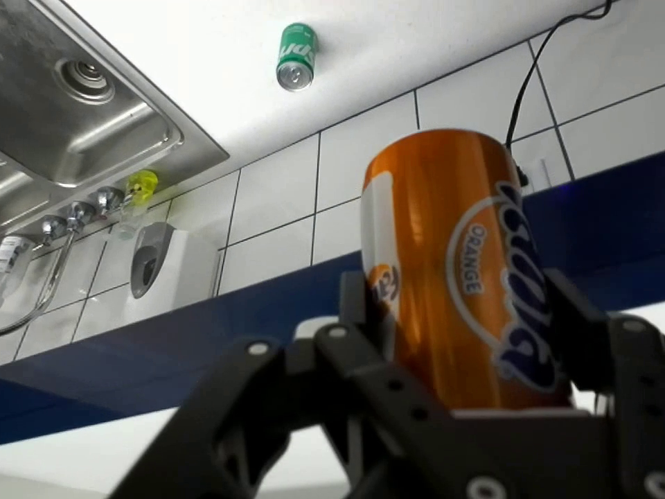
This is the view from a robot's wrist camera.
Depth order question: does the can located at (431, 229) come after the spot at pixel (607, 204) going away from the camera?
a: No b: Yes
a: No
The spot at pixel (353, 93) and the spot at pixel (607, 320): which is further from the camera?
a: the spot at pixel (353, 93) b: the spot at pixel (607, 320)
a: the spot at pixel (353, 93)
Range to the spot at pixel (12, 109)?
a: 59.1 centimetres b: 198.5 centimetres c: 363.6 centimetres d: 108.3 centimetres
d: 108.3 centimetres
